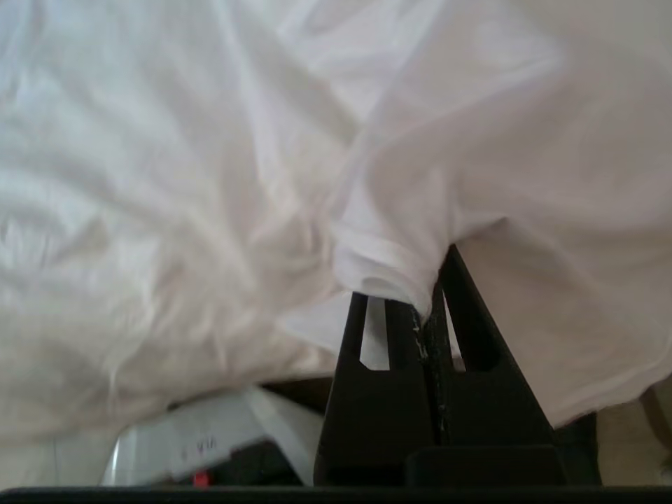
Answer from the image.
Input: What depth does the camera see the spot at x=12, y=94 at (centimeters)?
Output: 48.6 centimeters
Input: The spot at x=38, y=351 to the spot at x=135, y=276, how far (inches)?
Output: 5.9 inches
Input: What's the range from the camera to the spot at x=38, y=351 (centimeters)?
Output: 47.6 centimeters
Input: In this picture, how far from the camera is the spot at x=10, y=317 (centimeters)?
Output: 45.8 centimeters
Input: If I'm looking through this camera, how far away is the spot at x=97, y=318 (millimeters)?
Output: 441 millimeters
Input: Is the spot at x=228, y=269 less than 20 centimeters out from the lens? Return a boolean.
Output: False
